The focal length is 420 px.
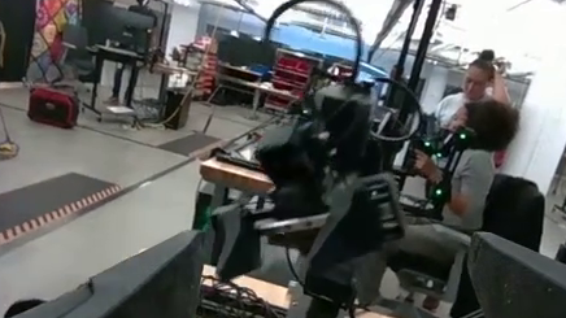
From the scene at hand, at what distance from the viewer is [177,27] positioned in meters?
5.657

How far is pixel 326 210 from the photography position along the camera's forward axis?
0.405 metres

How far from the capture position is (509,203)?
1954mm

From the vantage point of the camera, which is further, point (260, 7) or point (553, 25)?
point (260, 7)

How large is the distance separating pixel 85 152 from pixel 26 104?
1591 millimetres

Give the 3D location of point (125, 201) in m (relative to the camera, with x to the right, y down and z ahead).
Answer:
(-1.241, 0.342, 3.380)

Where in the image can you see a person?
(480, 136)

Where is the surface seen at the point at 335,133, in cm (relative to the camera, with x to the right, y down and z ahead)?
(5.1, -2.4, 40.0)

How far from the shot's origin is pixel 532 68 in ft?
15.357

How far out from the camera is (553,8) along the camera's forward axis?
445.2cm

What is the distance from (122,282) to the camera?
0.245 feet

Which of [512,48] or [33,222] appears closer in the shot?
[33,222]

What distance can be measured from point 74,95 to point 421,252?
4.621 m

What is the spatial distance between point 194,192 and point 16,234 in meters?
1.557

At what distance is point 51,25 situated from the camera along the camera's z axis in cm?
525.6

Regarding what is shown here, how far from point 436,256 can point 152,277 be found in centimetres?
196.4

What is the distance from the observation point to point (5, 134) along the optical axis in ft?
13.440

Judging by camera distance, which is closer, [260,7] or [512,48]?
[512,48]
